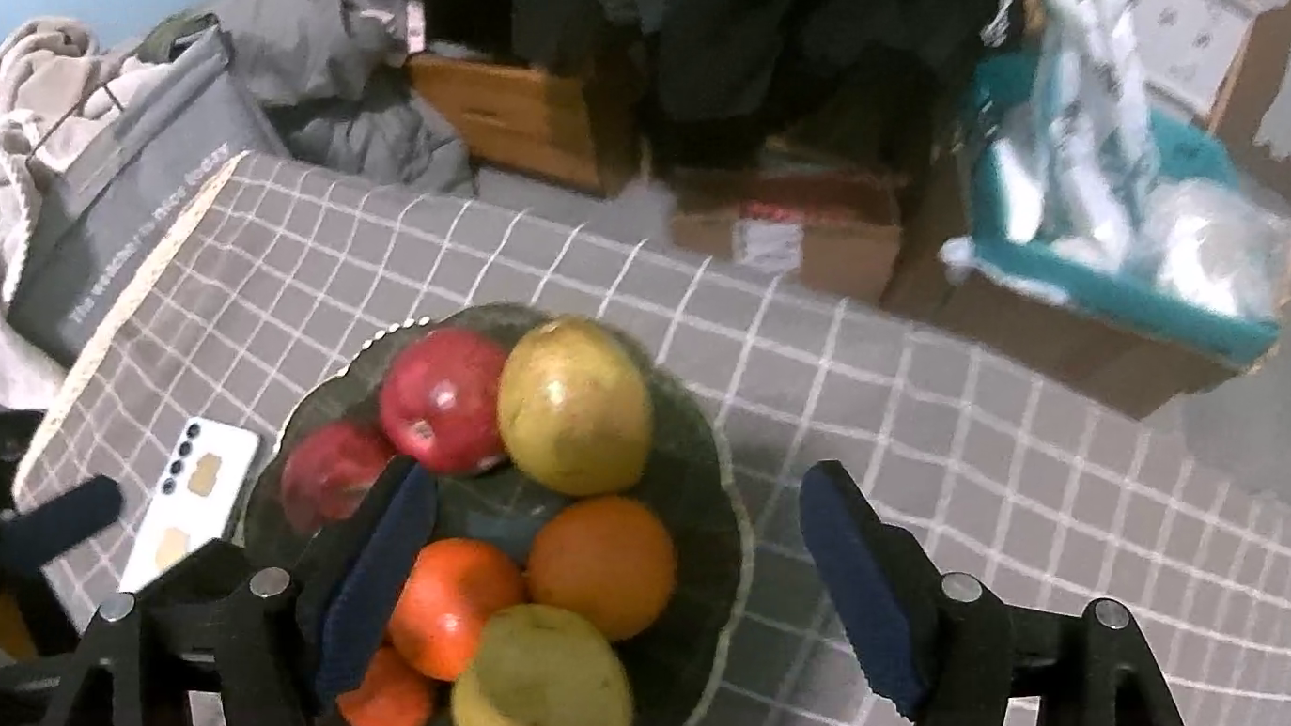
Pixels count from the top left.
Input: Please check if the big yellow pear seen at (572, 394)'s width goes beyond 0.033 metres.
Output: Yes.
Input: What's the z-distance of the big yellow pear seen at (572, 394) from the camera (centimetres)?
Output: 21.9 centimetres or so.
